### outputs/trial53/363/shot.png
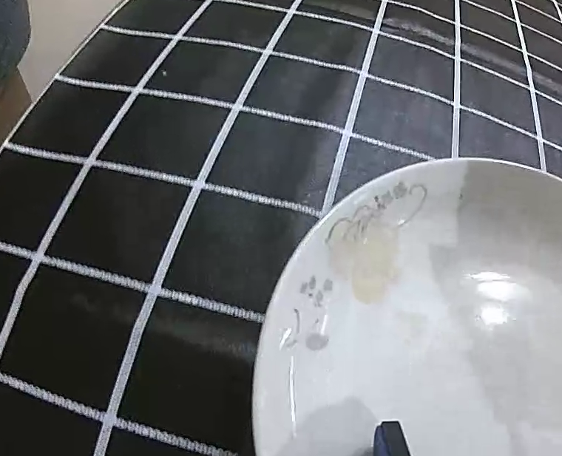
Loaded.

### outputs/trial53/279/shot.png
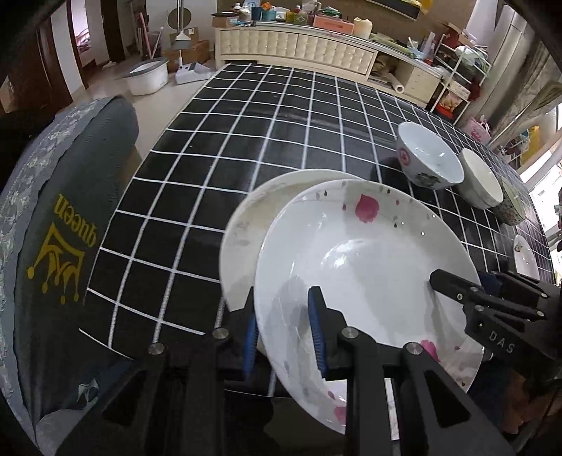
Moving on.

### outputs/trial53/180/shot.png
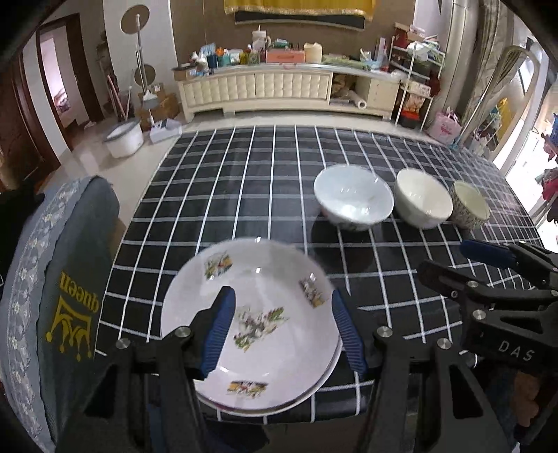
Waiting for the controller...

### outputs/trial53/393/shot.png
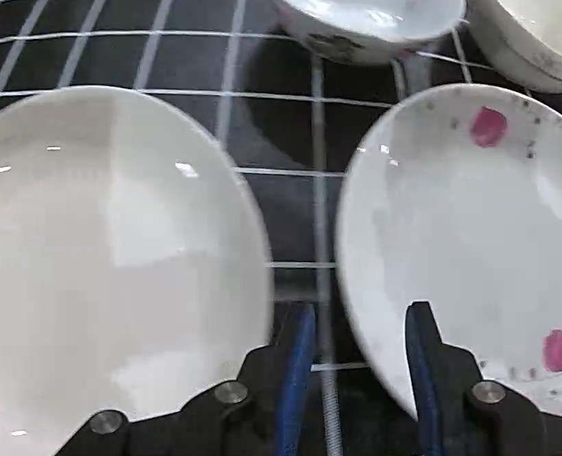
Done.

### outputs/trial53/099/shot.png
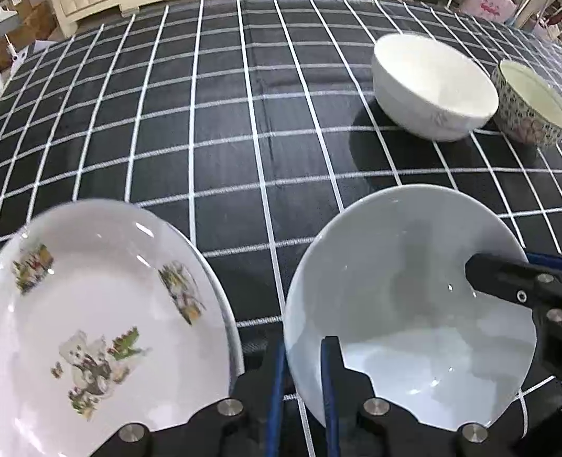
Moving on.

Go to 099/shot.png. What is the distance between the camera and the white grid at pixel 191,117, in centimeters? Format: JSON {"answer_cm": 25.3}
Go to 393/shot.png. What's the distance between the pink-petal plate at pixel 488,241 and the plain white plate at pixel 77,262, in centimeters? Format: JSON {"answer_cm": 19.7}
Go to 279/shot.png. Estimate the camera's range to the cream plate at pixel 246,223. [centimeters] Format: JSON {"answer_cm": 17.5}
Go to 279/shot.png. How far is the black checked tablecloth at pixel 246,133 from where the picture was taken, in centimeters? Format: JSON {"answer_cm": 25.6}
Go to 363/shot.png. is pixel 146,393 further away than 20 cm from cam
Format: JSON {"answer": false}
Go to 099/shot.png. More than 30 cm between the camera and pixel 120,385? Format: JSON {"answer": false}
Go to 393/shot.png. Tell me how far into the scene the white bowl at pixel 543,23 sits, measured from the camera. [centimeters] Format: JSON {"answer_cm": 24.3}
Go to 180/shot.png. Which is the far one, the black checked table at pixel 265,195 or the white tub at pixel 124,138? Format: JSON {"answer": "white tub"}
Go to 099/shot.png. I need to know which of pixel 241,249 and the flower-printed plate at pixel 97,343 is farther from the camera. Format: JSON {"answer": "pixel 241,249"}
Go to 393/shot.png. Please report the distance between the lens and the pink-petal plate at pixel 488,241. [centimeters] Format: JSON {"answer_cm": 19.4}
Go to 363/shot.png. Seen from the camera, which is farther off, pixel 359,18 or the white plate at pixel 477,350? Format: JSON {"answer": "pixel 359,18"}
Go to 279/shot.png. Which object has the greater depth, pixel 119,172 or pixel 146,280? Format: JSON {"answer": "pixel 119,172"}
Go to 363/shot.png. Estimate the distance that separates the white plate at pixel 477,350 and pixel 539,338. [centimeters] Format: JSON {"answer_cm": 2.6}
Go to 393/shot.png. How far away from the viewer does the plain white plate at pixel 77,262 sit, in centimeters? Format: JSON {"answer_cm": 17.3}
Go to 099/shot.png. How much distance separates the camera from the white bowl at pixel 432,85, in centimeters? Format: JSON {"answer_cm": 25.9}
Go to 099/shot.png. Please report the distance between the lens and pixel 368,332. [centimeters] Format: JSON {"answer_cm": 14.6}
